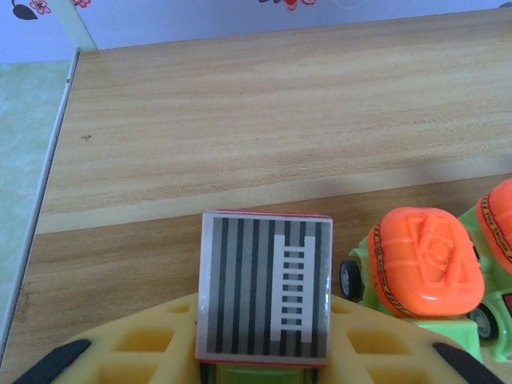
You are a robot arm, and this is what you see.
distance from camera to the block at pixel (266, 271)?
6.2 cm.

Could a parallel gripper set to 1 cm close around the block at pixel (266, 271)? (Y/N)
N.

